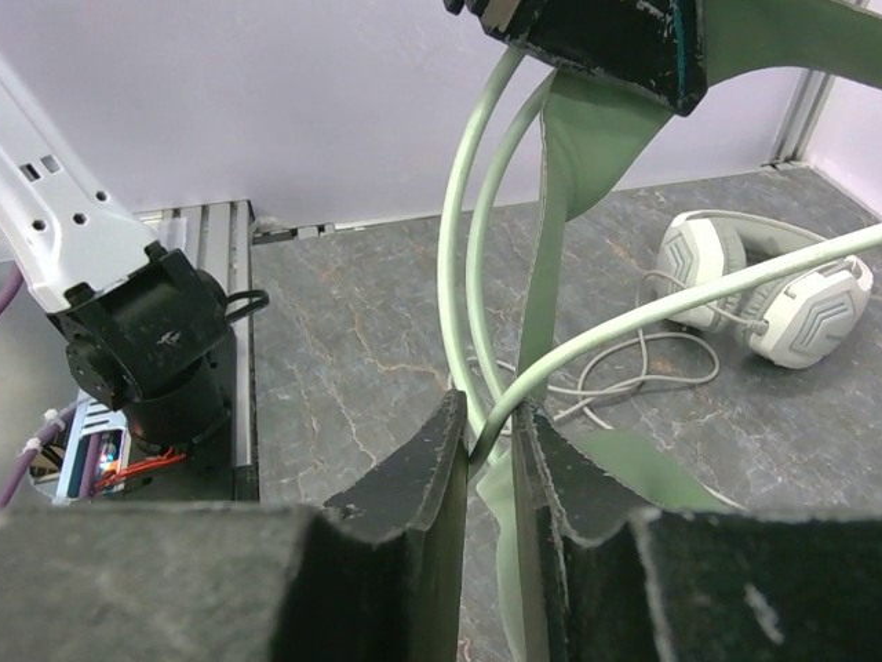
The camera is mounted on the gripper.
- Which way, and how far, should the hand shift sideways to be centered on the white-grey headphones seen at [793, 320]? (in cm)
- Right 22.5 cm
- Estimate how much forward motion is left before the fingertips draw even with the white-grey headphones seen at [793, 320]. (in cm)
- 20.8 cm
